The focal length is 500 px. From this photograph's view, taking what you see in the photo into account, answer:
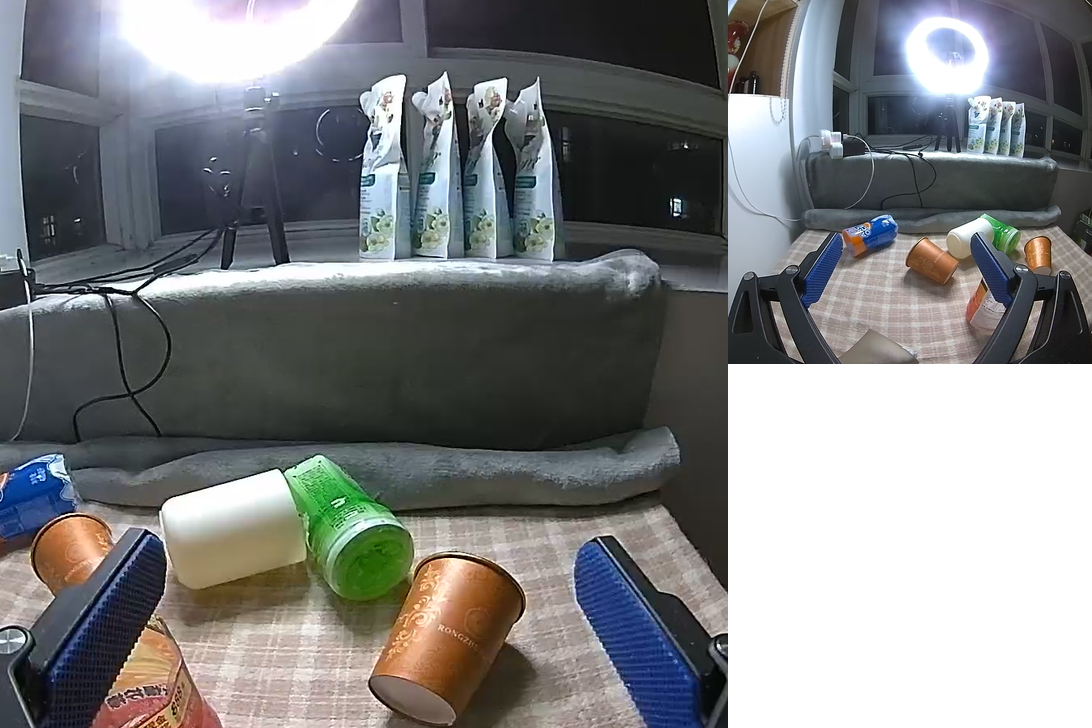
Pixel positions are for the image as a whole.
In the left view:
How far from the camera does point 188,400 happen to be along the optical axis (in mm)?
449

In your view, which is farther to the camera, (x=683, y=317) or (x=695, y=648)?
(x=683, y=317)

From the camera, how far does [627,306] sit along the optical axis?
402 mm

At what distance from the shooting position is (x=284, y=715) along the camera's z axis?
0.752 ft

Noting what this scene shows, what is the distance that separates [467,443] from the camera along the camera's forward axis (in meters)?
0.453

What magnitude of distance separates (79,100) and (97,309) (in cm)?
75.6

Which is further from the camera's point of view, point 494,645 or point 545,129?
point 545,129

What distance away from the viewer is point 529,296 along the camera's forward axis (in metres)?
0.407

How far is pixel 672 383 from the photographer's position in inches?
16.68

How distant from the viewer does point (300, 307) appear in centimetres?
42.0

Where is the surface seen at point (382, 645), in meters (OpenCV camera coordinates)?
(0.012, 0.176, 0.281)

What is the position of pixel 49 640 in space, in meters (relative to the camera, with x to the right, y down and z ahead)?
(-0.054, 0.046, 0.063)

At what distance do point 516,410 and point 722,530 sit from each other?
1.147ft

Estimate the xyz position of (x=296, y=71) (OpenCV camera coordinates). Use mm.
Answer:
(-154, -673, 1006)

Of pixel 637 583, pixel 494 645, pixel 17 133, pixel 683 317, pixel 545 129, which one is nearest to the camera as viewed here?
pixel 637 583

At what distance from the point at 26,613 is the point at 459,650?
321mm

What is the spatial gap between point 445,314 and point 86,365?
34.3 cm

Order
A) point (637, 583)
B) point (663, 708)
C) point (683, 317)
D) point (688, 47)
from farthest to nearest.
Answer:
point (688, 47) > point (683, 317) > point (637, 583) > point (663, 708)

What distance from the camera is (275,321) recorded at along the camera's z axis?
1.388 feet

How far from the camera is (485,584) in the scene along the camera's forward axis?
0.245m

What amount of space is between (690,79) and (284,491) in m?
1.416

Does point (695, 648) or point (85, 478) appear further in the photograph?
point (85, 478)

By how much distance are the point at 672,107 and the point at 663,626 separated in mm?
1375
